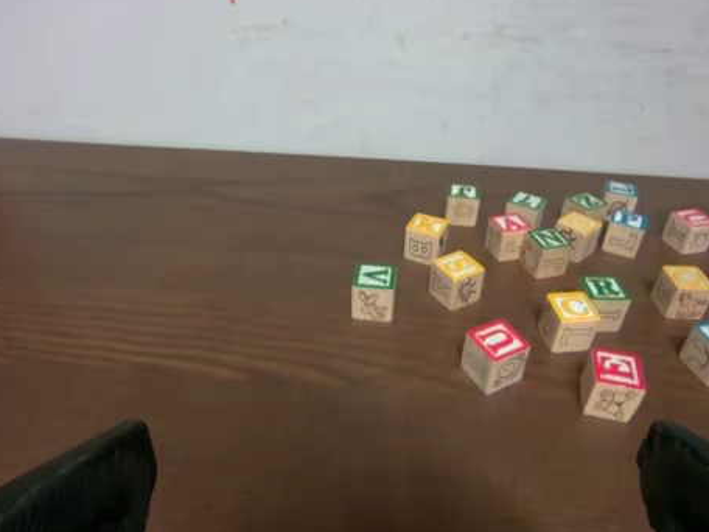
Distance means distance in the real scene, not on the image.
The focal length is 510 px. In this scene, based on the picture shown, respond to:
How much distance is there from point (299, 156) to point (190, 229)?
7.21 inches

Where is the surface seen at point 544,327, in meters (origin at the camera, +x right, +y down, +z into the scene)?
(0.135, 0.044, 0.349)

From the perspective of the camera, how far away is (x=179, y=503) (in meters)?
0.262

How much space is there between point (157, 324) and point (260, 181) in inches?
9.02

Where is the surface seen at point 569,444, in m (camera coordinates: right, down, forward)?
(0.125, 0.104, 0.283)

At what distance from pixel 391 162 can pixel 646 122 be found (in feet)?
0.946

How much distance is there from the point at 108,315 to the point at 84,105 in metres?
0.356

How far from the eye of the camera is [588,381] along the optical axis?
300 millimetres

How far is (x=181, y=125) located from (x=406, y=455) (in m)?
0.489

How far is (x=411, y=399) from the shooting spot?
313 mm

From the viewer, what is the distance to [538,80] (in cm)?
52.4

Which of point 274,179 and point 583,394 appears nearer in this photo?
point 583,394

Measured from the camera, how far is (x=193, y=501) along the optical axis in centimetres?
26.3

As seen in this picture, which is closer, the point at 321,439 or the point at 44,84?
the point at 321,439

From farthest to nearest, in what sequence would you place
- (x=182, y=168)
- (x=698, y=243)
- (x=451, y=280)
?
1. (x=182, y=168)
2. (x=698, y=243)
3. (x=451, y=280)

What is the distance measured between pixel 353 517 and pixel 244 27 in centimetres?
48.5

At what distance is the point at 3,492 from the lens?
6.9cm

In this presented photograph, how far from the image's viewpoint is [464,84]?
0.538 meters

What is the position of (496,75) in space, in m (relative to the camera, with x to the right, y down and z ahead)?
(0.152, -0.202, 0.528)

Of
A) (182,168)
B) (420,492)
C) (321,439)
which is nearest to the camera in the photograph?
(420,492)

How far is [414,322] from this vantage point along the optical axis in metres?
0.370

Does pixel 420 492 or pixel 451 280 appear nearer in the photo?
pixel 420 492

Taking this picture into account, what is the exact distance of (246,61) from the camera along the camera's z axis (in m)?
0.559
